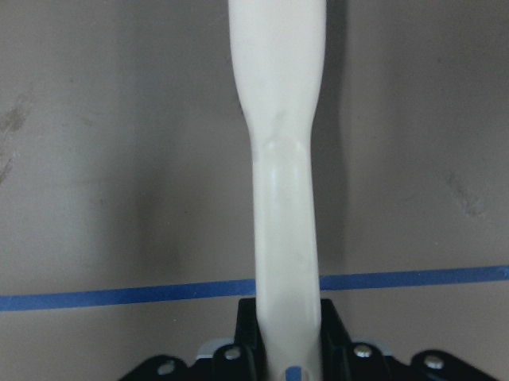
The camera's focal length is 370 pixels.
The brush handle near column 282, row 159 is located 7.2 centimetres from the end effector's fingertips.
